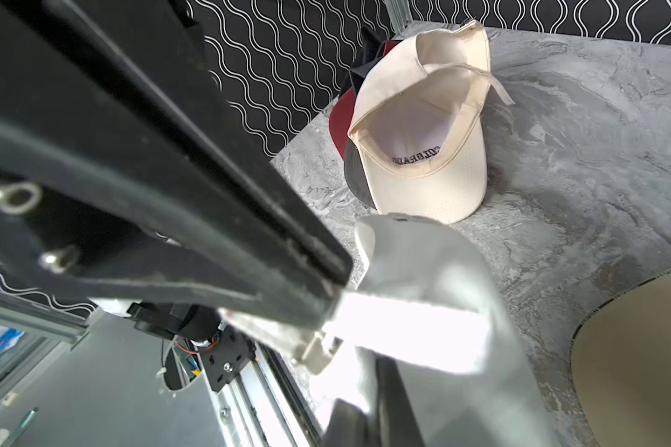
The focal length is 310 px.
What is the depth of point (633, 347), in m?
0.288
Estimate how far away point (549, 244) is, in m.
0.387
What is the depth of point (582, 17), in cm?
56.8
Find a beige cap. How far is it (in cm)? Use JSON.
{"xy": [414, 131], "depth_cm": 47.2}
